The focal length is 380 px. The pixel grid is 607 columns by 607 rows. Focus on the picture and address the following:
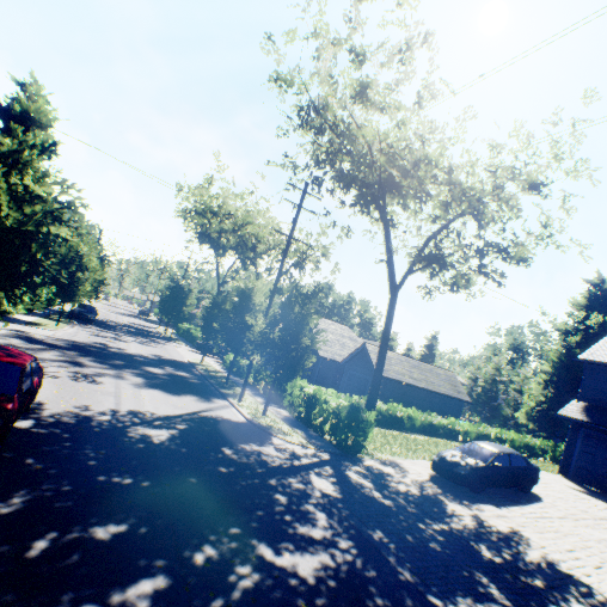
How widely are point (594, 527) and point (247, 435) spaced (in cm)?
1276

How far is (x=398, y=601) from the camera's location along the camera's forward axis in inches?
245

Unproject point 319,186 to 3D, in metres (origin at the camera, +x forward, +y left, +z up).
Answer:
(22.84, -0.94, 6.63)

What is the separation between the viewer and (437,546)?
348 inches

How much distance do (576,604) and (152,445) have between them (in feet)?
35.5

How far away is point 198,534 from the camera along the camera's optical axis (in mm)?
6571

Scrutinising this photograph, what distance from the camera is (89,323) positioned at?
37238 mm

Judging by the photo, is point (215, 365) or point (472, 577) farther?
point (215, 365)

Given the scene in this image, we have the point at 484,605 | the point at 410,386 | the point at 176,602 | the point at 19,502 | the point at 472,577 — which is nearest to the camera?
the point at 176,602

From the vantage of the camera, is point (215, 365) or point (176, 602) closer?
point (176, 602)

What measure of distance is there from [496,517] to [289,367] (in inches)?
371

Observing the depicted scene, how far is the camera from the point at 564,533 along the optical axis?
11.8 m

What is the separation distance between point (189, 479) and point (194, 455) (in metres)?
1.64

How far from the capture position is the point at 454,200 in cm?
2235

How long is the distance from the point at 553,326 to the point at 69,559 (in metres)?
61.2

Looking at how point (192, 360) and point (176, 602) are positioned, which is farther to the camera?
point (192, 360)

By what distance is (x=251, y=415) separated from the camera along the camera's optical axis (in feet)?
55.9

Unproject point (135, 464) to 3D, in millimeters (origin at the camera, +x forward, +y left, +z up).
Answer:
(8733, 3933, -3808)

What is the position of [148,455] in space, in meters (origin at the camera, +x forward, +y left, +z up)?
(9.44, 3.91, -3.90)

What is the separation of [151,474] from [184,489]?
88 centimetres

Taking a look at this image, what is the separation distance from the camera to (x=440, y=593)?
6.85 metres

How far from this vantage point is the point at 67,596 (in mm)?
4449

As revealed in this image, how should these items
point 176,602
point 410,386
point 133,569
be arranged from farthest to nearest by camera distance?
point 410,386, point 133,569, point 176,602
